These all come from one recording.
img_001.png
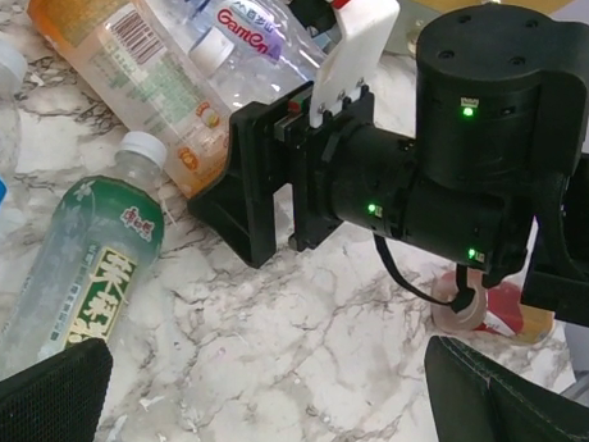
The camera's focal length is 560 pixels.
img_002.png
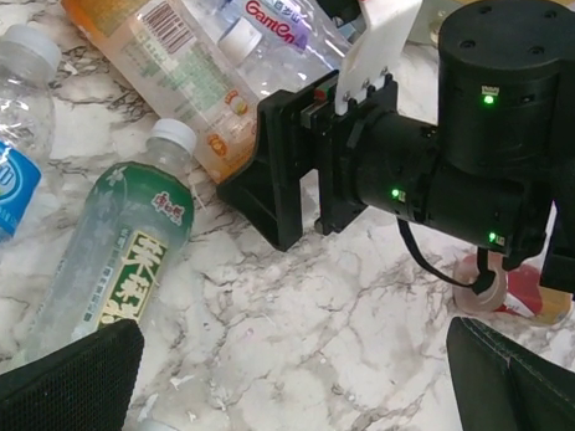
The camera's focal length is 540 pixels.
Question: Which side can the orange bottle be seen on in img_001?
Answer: left

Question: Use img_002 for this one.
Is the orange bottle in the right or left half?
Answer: left

